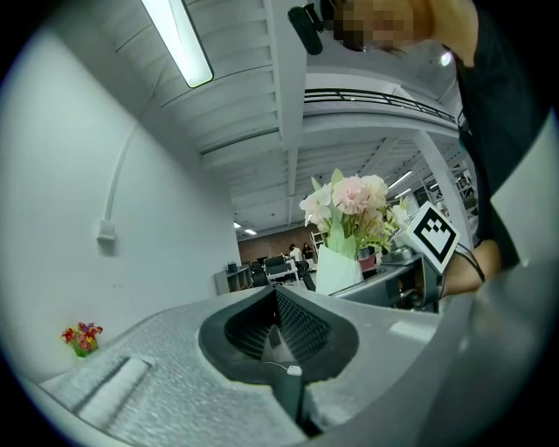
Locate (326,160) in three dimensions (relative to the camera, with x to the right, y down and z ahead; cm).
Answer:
(97.3, -127.2, 247.6)

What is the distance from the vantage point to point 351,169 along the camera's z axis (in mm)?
2946

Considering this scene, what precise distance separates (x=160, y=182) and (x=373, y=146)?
11.562 ft

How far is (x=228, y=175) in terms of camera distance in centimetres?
227.6

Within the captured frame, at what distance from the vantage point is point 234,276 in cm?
161.9

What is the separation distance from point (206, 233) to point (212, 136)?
1261mm

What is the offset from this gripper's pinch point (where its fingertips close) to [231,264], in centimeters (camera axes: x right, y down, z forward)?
(-64.3, 51.9, 155.5)

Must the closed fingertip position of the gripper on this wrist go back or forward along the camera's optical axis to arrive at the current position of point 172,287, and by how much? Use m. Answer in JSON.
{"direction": "forward", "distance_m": 0.675}

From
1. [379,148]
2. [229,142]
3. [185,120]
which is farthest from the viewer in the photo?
[379,148]

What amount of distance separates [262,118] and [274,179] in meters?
1.379

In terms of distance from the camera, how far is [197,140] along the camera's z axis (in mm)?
1426

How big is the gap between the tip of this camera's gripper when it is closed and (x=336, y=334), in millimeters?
66

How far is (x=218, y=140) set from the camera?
152.8cm

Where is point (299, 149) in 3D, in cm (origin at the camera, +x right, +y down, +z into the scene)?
(34.9, -123.8, 207.5)

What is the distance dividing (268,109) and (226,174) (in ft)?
4.405

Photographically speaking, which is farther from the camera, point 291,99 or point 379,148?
point 379,148

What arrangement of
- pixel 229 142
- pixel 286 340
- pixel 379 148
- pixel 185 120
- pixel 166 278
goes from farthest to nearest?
pixel 379 148
pixel 229 142
pixel 185 120
pixel 166 278
pixel 286 340

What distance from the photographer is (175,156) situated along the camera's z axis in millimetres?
1111

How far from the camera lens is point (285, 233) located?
4.024 meters

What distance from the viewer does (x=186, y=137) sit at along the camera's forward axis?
1.322 meters

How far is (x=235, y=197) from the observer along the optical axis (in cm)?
292.8

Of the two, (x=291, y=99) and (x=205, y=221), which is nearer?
(x=291, y=99)

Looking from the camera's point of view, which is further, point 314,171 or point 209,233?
point 314,171

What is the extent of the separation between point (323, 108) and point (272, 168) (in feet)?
4.376

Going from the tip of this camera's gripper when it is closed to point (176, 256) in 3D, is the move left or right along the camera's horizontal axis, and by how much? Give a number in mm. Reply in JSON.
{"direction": "left", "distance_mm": 865}

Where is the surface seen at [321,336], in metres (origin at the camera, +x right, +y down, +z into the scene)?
(0.022, 0.060, 0.054)

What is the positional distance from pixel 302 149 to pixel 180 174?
1874 millimetres
